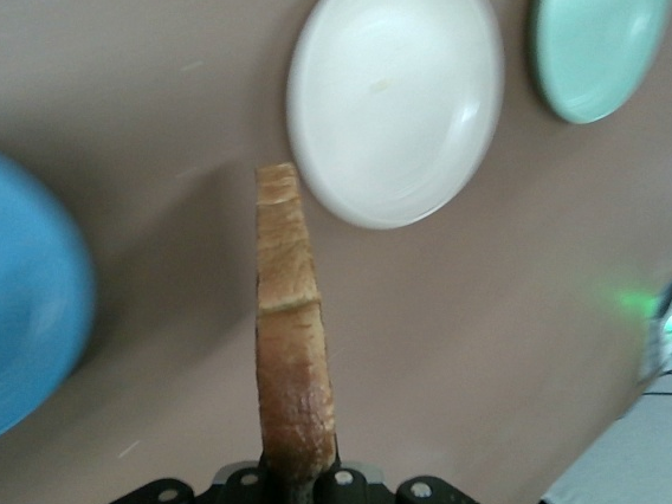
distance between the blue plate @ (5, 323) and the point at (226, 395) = 6.9 inches
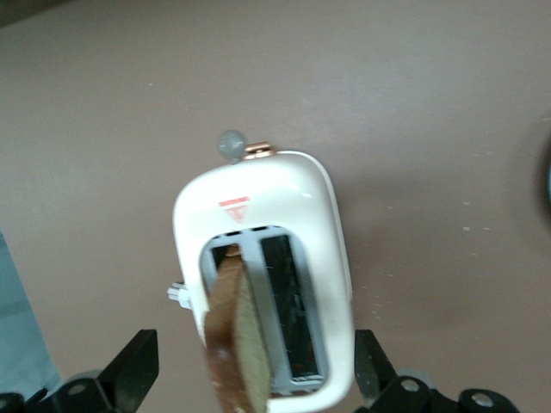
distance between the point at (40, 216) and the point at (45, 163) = 3.0 inches
